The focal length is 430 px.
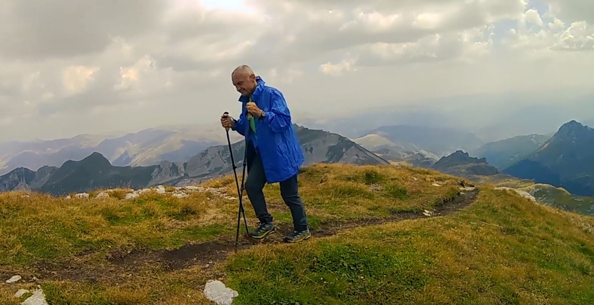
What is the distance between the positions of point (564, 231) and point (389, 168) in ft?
24.5

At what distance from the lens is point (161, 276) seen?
7105 mm

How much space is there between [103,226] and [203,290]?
3.72 meters

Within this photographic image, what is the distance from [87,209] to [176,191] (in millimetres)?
4559

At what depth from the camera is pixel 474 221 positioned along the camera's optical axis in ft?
42.8

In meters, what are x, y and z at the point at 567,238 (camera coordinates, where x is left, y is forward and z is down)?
(-8.85, 14.05, 2.82)

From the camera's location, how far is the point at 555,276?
9.86 m

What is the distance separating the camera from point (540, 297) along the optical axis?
8.49 metres

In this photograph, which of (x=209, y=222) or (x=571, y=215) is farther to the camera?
(x=571, y=215)

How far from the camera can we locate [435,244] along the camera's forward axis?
9484mm

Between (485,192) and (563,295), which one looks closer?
(563,295)

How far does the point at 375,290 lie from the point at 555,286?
4.74 m

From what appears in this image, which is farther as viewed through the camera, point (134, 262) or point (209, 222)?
point (209, 222)

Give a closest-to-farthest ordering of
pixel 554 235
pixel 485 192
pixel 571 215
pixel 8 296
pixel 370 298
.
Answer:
1. pixel 8 296
2. pixel 370 298
3. pixel 554 235
4. pixel 485 192
5. pixel 571 215

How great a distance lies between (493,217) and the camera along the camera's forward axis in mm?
14156

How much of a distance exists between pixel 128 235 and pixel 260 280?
3456 mm

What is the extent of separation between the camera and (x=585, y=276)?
10.9 meters

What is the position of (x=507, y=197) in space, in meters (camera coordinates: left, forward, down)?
(-8.37, 17.06, 1.79)

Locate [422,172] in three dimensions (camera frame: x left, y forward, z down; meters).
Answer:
(-6.26, 21.47, 1.00)

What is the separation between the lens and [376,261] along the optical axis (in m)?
8.20

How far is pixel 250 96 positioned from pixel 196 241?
336cm

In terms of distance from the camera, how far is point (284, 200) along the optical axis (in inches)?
355

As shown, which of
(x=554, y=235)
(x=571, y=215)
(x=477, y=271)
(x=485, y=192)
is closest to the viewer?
(x=477, y=271)
